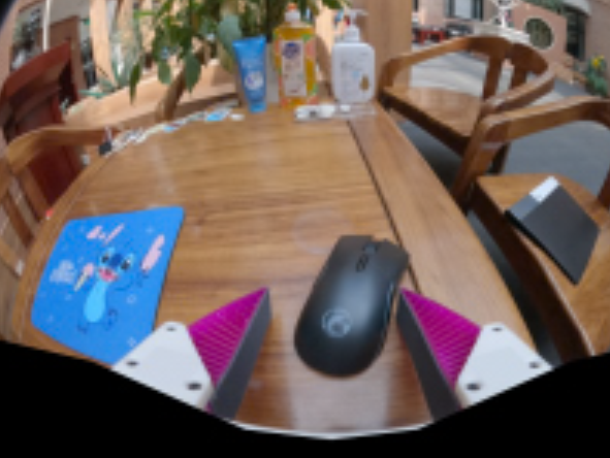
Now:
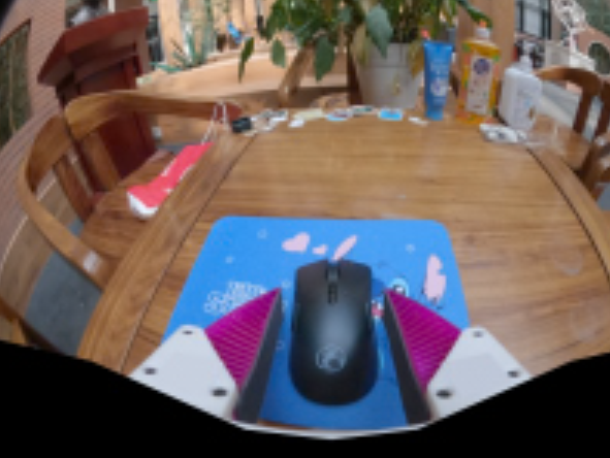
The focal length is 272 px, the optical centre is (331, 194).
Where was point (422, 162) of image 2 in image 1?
[209, 155]
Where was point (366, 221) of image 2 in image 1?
[135, 212]
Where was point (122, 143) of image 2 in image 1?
[55, 174]
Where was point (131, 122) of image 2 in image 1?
[61, 154]
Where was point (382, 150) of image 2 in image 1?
[184, 150]
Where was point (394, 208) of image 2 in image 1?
[159, 200]
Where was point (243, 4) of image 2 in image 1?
hidden
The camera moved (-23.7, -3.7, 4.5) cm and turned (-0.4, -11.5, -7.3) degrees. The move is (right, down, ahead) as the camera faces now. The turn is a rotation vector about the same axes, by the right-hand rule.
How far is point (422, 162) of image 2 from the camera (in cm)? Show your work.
Same point in image 1: (209, 155)
Lens distortion: too large to triangulate
Depth ≈ 38.5 cm
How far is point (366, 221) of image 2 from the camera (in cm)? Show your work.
Same point in image 1: (135, 212)
Lens distortion: too large to triangulate
Depth ≈ 29.3 cm
